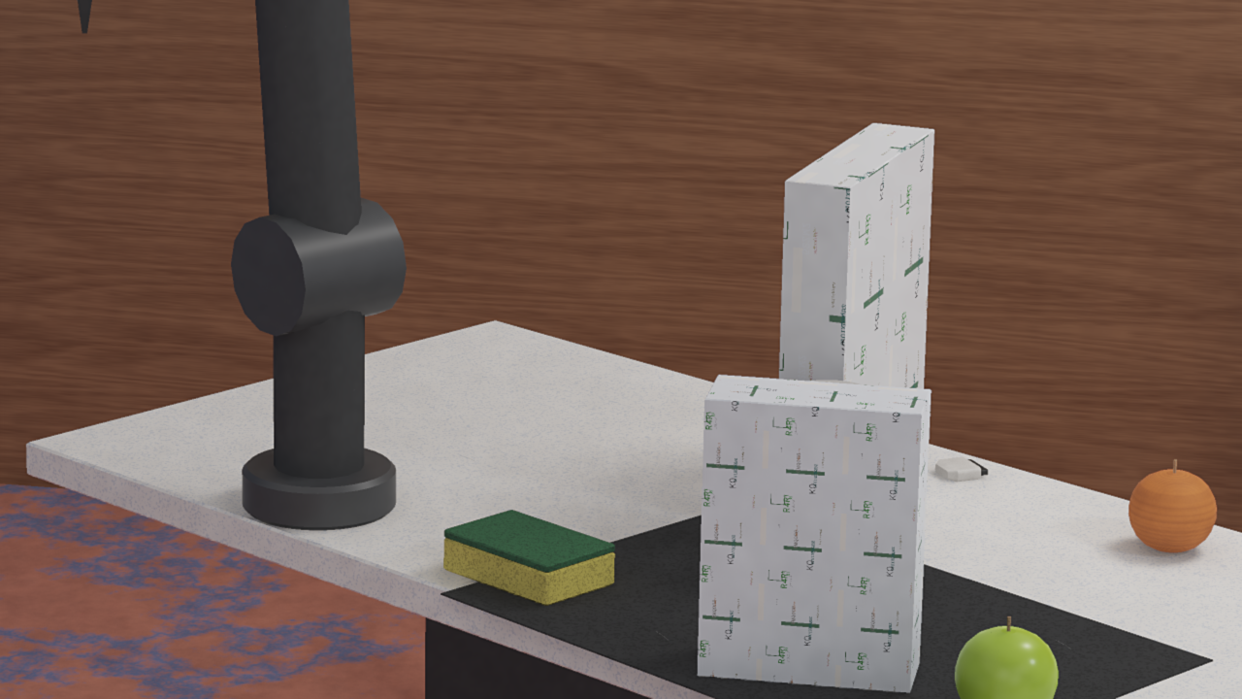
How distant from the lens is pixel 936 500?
3.18m

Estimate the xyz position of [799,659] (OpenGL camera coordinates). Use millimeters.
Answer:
(123, -215, -2777)

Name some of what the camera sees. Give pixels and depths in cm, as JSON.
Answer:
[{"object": "plug", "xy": [960, 469], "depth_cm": 322.9}, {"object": "box", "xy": [813, 532], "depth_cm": 274.9}]

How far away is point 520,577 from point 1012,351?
2.75 meters

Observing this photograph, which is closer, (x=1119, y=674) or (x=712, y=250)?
(x=1119, y=674)

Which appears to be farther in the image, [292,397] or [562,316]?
[562,316]

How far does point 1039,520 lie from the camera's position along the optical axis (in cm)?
313.9

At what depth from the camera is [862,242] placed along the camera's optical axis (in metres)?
3.04

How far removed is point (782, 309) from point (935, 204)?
2.55 m

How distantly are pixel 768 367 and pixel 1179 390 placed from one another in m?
0.58

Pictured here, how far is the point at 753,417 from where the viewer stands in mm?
2735

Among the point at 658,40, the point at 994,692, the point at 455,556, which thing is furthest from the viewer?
the point at 658,40

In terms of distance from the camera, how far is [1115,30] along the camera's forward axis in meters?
5.46

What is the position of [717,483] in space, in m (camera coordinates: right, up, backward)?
(0.066, -0.092, -2.752)

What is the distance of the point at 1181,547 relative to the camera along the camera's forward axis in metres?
3.05

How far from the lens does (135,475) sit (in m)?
3.21

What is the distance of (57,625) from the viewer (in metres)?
5.36

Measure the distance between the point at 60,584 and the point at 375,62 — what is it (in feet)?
2.81
